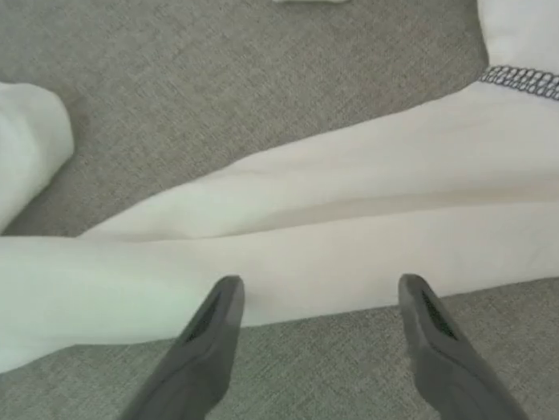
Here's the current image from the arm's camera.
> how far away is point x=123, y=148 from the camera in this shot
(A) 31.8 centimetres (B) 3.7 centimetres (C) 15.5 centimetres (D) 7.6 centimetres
(C)
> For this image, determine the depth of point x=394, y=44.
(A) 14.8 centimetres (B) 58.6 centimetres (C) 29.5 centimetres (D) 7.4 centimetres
(A)
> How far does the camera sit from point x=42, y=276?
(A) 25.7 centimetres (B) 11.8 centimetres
(B)
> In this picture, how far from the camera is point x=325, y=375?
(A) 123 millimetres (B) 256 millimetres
(A)
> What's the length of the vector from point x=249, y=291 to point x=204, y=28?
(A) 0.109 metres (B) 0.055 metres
(A)
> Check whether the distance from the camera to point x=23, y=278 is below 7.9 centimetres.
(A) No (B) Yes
(A)
